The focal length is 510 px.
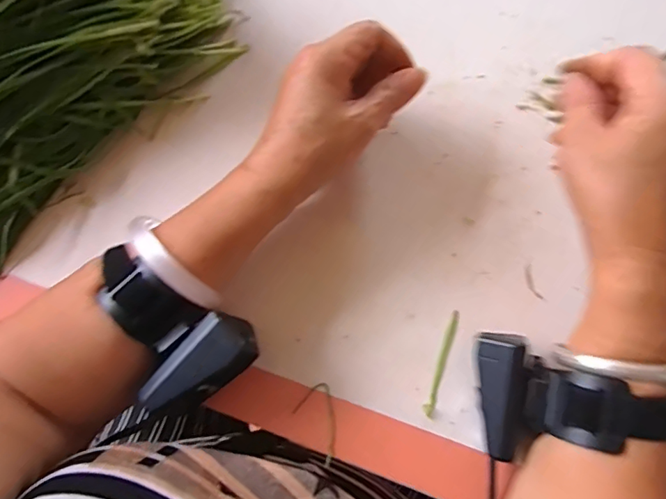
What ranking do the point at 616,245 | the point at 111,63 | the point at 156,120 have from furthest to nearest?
the point at 156,120
the point at 111,63
the point at 616,245

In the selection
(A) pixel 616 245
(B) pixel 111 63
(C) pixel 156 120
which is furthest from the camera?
(C) pixel 156 120

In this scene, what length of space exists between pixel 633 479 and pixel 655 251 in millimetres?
110

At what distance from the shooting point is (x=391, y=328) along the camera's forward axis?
1.122 ft

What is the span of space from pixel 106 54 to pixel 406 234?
0.233m

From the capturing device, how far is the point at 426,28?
15.82 inches

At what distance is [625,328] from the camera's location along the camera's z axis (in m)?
0.254

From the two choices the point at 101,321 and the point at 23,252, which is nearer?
the point at 101,321

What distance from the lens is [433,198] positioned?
36.2 cm

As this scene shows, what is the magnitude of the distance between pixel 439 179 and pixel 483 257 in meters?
0.063

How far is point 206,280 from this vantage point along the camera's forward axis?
295 mm

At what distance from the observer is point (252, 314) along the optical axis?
0.329m

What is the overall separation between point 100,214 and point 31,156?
0.057m

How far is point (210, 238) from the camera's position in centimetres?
28.6

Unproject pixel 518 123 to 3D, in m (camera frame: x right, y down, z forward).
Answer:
(0.135, -0.092, 0.374)

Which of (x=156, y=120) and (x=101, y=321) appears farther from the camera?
(x=156, y=120)

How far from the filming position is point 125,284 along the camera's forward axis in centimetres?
28.2

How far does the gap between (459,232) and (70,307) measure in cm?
25.0

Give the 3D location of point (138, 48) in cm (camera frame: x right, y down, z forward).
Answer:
(-12.7, -13.2, 33.0)

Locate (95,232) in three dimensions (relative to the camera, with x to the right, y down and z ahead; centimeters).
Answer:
(-16.9, -1.2, 35.7)

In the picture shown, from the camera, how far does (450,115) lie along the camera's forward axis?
377mm

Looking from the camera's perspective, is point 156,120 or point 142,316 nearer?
point 142,316

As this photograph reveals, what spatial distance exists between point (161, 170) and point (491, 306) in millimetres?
252
